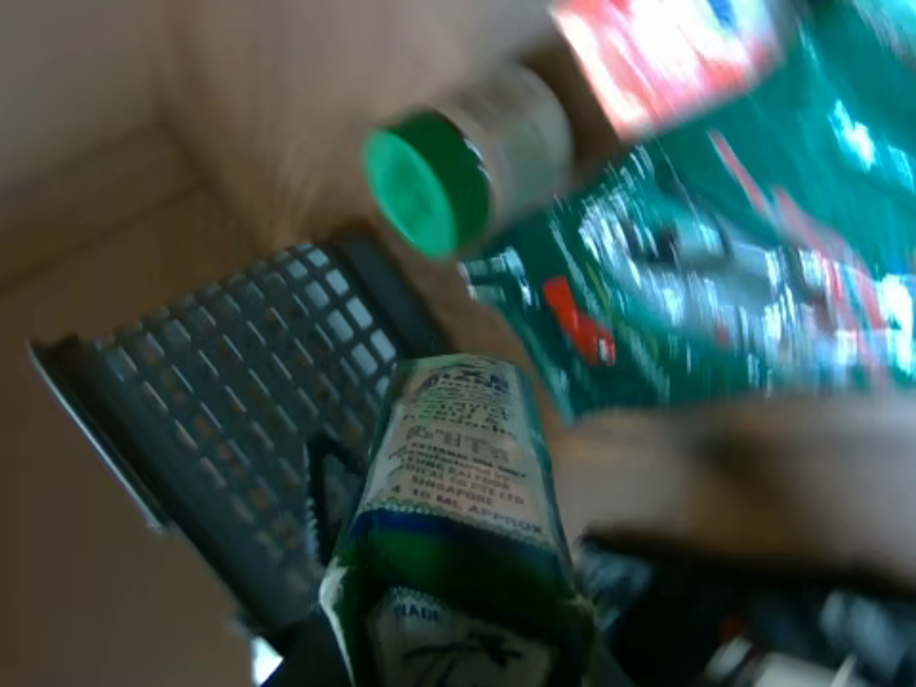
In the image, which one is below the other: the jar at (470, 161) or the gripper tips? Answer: The gripper tips
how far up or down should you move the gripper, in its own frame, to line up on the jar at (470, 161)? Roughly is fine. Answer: Up by 3 cm
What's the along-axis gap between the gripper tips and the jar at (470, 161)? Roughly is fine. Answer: 21 cm
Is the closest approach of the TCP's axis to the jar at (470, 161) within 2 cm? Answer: Nope
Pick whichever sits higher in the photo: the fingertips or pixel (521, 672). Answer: The fingertips
